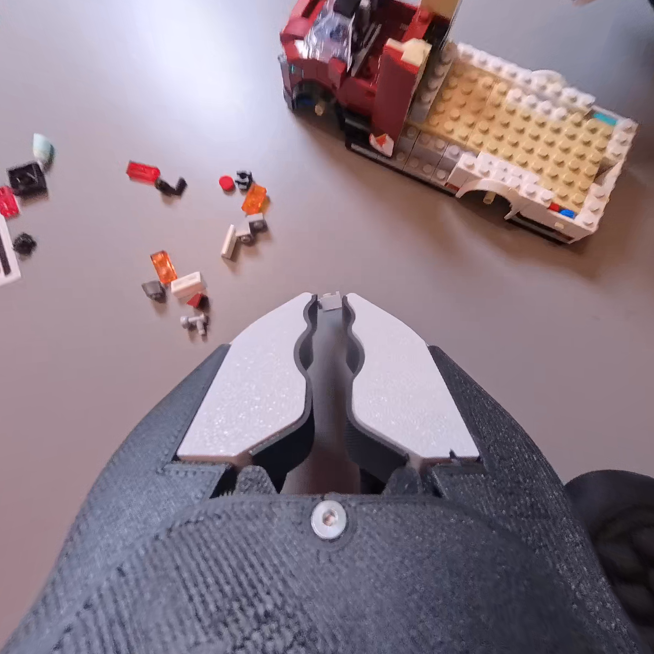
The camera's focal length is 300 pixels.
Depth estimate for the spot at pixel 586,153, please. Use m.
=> Somewhere near 0.144 m.
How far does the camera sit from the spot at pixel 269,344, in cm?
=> 9.6 cm.
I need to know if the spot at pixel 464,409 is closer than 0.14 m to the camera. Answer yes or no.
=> yes
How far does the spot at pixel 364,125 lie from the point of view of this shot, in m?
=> 0.151 m, roughly.
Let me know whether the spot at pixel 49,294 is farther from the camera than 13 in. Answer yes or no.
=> no
